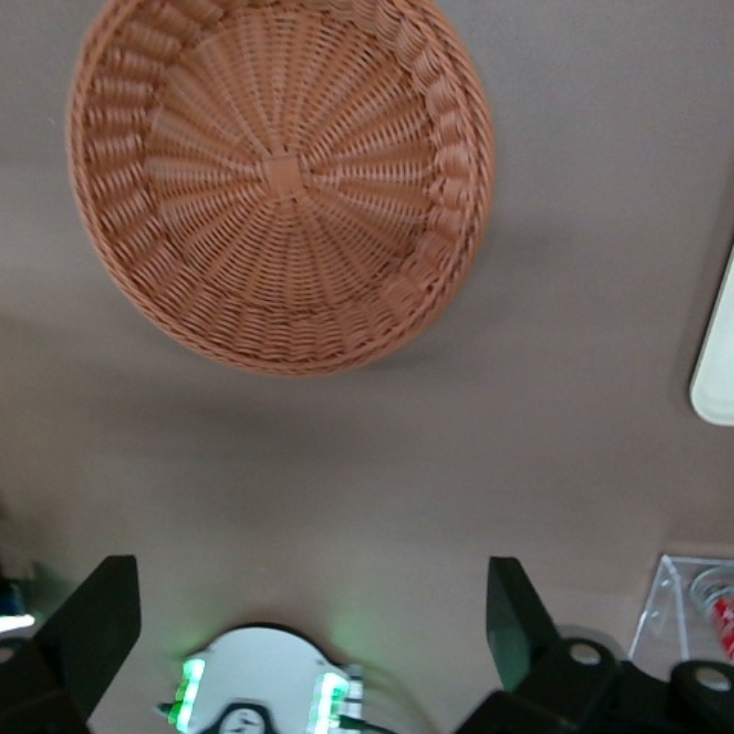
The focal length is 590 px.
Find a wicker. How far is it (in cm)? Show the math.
Location: (282, 159)
Opposite edges: (75, 188), (491, 188)
Size in pixels = 491 − 75 = 416 px
Actual size ≈ 28.9 cm
Distance = focal length × actual size / size in pixels = 590 × 28.9 / 416 = 41.0 cm
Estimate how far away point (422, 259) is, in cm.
44.4
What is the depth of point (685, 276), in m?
0.46
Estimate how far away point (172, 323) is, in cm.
45.8
